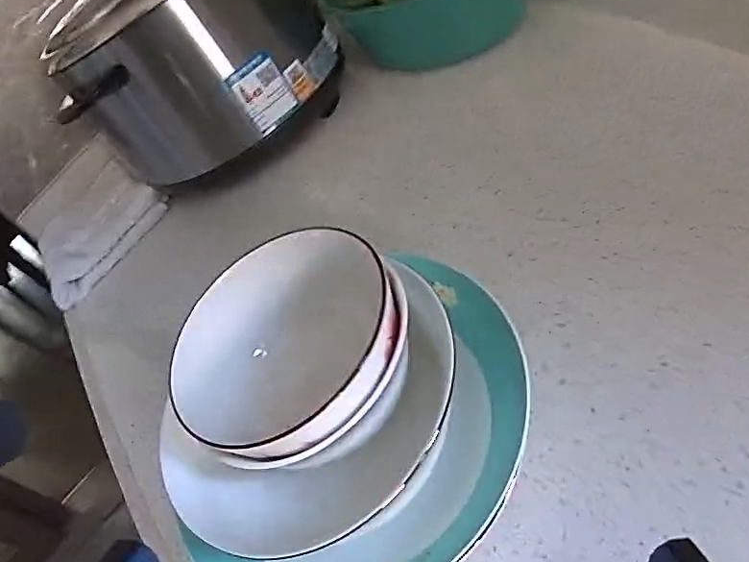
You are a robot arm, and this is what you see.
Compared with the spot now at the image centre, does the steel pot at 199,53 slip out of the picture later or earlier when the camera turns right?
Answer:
earlier
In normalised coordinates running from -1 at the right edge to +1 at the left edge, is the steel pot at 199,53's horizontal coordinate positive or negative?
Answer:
positive
